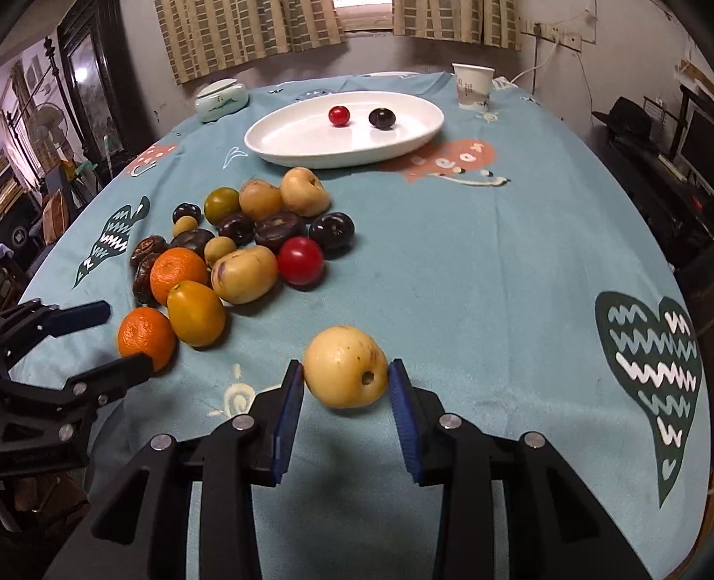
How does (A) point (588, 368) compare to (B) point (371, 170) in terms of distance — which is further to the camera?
(B) point (371, 170)

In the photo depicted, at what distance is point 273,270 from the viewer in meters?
0.175

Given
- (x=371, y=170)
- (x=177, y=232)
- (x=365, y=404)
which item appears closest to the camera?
(x=365, y=404)

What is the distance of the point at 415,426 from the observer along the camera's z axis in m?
0.075

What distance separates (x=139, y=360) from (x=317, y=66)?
130.2 cm

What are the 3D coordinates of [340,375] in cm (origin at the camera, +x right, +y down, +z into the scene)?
(-0.6, 3.1, 10.3)

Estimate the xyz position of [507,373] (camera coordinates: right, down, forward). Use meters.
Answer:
(0.081, 0.044, 0.134)

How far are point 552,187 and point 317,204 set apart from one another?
0.763 feet

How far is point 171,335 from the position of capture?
15.8 centimetres

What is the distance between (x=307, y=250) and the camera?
178 mm

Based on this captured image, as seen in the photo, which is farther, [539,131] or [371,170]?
[539,131]

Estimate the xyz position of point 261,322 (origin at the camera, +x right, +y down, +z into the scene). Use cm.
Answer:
(-6.1, 2.1, 17.6)

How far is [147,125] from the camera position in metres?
1.173

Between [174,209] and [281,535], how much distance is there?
1.136 feet

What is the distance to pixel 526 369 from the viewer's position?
0.437ft

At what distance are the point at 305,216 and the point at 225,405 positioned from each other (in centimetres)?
15.6

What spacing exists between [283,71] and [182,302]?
1308 millimetres

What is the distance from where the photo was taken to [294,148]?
326mm

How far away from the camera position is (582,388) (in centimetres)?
11.8

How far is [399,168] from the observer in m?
0.274

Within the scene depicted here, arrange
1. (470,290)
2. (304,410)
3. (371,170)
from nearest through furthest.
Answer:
(304,410) < (470,290) < (371,170)

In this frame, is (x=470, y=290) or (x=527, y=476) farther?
(x=470, y=290)

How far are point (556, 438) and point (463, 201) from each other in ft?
0.623
